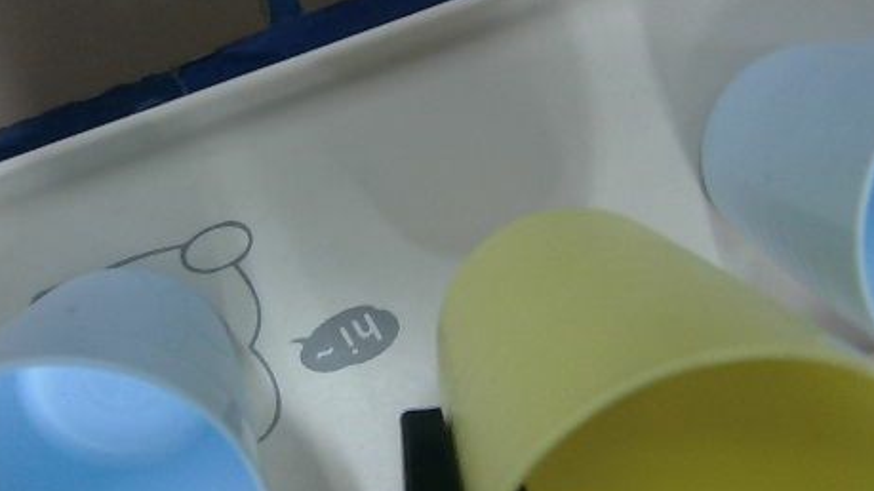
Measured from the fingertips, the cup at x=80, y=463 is eleven centimetres away.
